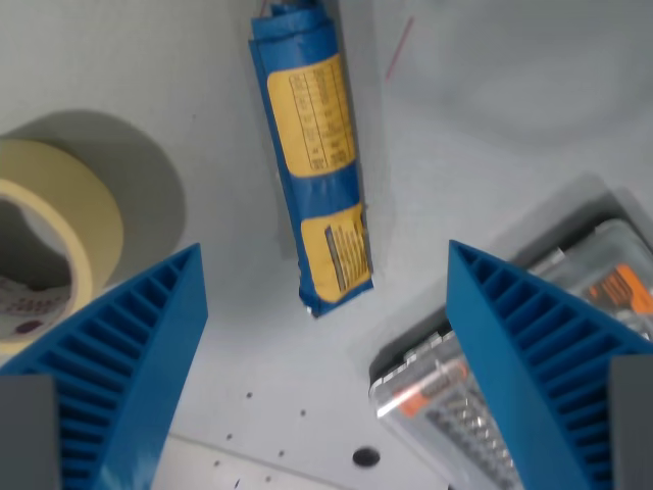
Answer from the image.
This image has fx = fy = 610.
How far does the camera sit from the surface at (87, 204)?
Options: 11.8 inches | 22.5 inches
11.8 inches

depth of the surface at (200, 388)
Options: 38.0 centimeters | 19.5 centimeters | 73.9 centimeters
38.0 centimeters

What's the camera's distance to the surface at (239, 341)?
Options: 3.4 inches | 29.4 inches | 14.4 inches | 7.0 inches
14.4 inches

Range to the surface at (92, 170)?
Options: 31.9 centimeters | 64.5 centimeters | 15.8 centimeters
31.9 centimeters

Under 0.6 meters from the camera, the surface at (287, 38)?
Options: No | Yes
Yes

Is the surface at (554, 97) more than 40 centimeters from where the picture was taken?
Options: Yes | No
No

